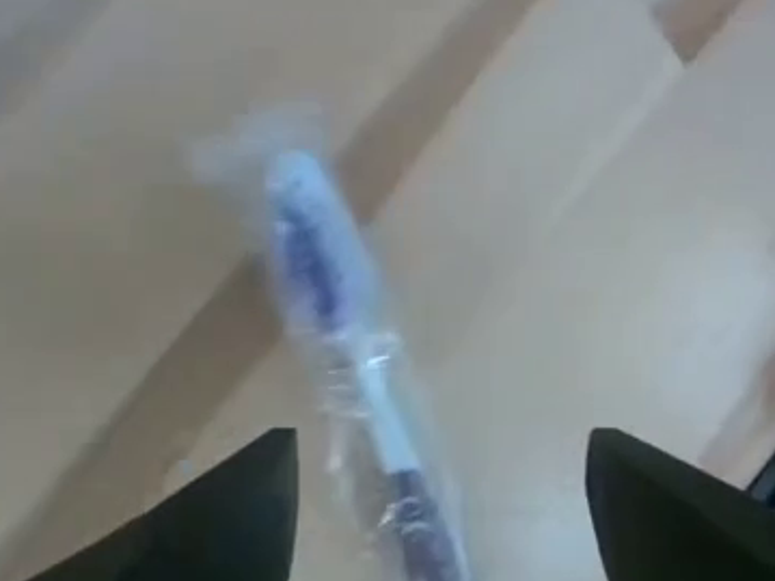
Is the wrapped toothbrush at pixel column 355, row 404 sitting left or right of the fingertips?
left

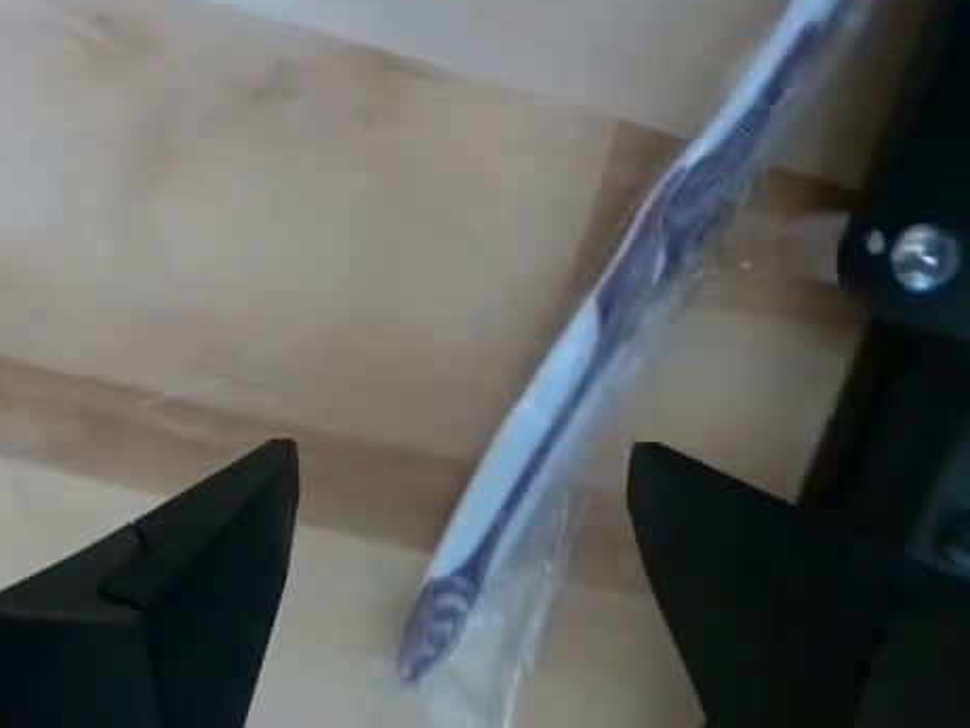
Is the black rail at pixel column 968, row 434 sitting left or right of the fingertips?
right

